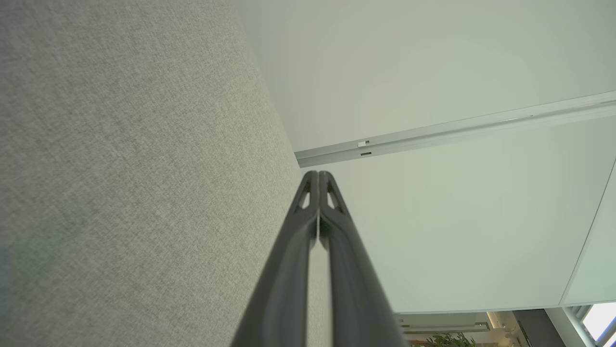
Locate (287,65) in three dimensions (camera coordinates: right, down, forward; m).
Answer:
(-0.056, -0.280, 0.651)

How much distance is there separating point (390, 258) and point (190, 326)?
0.991 metres

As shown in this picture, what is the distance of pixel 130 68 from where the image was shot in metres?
0.155

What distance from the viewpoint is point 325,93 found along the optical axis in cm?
68.0

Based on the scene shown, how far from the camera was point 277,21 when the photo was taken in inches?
23.54

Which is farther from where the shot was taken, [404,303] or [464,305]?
[404,303]

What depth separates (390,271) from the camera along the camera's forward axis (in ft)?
3.460

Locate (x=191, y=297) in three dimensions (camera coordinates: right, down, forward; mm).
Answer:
(-88, 100, 174)

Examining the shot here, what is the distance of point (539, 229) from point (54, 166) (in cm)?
119.4

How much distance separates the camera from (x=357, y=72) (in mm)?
637

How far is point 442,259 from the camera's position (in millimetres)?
958

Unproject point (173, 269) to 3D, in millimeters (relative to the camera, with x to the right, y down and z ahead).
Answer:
(-96, 74, 164)

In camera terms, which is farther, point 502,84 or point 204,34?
point 502,84

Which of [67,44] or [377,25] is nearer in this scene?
[67,44]

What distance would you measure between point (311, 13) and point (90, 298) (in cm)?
65.5

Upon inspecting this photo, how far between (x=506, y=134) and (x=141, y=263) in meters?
0.860

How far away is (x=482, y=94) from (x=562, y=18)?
8.75 inches

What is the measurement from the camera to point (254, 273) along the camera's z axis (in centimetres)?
25.0

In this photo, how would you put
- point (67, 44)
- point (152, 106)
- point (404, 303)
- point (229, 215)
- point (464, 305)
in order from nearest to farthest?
point (67, 44) < point (152, 106) < point (229, 215) < point (464, 305) < point (404, 303)

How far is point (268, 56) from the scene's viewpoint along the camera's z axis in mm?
645

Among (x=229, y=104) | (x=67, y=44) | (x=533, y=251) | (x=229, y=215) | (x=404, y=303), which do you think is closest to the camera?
(x=67, y=44)

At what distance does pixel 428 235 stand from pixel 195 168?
0.947 m

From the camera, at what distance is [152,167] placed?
160mm
